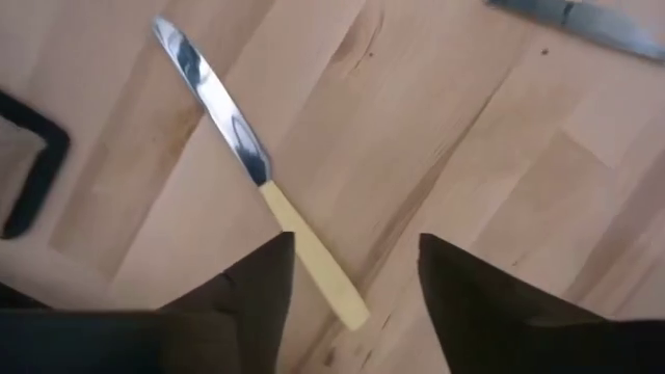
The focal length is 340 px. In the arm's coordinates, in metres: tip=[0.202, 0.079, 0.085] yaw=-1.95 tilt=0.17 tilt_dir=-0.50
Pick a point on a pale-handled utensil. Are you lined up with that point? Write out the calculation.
Pale-handled utensil: pixel (330, 279)
Spot straight below the gripper: (343, 188)
Offset right in the picture ≈ -0.007 m
Offset up in the picture ≈ -0.059 m
Picture right, in the arm's axes = (cos(yaw), sin(yaw)) = (cos(-1.95), sin(-1.95)) = (-0.370, -0.929)
Picture up, in the arm's axes = (-sin(yaw), cos(yaw)) = (0.929, -0.370)
Move = offset right × picture right + offset up × picture up = -0.007 × (-0.370, -0.929) + (-0.059) × (0.929, -0.370) = (-0.052, 0.028) m
Target = tip + move = (0.202, 0.079) + (-0.052, 0.028) = (0.150, 0.107) m
Distance to move = √((-0.052)² + 0.028²) = 0.059 m
Lined up (within 0.02 m)? 0.059 ≥ 0.02, so no
